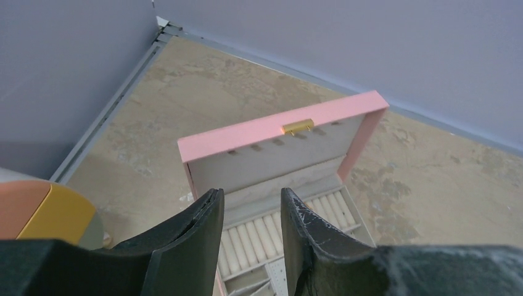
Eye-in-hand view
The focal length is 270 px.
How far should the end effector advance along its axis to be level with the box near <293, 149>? 5.0 inches.
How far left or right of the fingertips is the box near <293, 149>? Right 1.6 inches.
